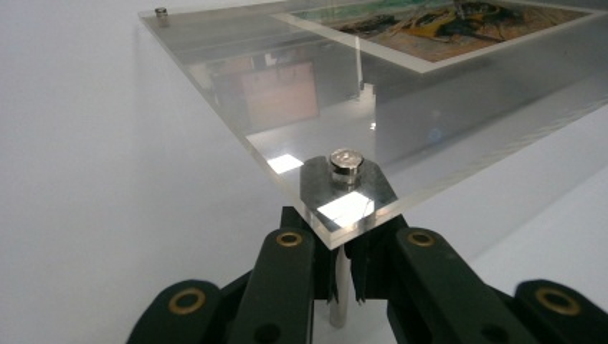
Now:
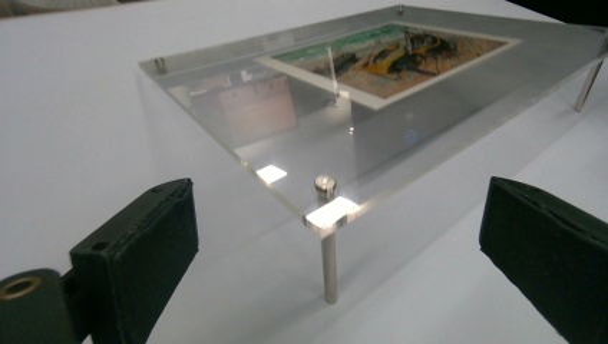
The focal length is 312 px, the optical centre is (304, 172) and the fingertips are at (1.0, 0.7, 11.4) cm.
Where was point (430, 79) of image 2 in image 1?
[492, 46]
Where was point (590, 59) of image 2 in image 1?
out of view
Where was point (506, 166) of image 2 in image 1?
[566, 176]
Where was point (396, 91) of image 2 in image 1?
[448, 54]
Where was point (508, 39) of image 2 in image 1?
[590, 10]
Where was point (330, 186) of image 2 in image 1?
[353, 165]
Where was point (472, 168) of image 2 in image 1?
[520, 176]
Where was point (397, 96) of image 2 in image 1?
[450, 61]
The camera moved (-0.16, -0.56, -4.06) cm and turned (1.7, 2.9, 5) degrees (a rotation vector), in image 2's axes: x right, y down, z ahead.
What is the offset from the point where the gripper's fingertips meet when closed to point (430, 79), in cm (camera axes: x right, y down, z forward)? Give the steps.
Match in image 1: (492, 46)
Lens distortion: small
With the camera's turn undone = (492, 46) rotated by (-1.7, -2.9, -5) degrees = (458, 45)
Shift in y = 45 - 79 = -34 px
Pixels from centre = 45 - 172 = -127 px
Depth = (focal length * move down - pixels from centre * move ahead) / shift = (312 * (-0.56) - (-127) * (-4.06)) / (-34) = (-174.72 - 515.62) / (-34) = -690.34 / (-34) = 20.3 cm
Right of the camera = (x - centre x) * depth / focal length = (430 - 304) * 20.3 / 312 = 8.2 cm
Down from the camera = (y - centre y) * depth / focal length = (79 - 172) * 20.3 / 312 = -6.1 cm
Offset = (right, down, depth) - fingertips = (8.2, -6.1, 20.3) - (1.0, 0.7, 11.4) = (7.2, -6.8, 8.9) cm
Is that point where the fingertips would close? no
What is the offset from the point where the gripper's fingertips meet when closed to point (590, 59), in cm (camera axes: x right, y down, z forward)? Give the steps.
Match in image 1: out of view, so can't triangulate
Depth by eye ≈ 21.4 cm
Right of the camera ≈ 19.8 cm
Down from the camera ≈ -7.8 cm
Offset = (right, down, depth) - fingertips = (19.8, -7.8, 21.4) - (1.0, 0.7, 11.4) = (18.8, -8.5, 10.0) cm
Is that point where the fingertips would close? no
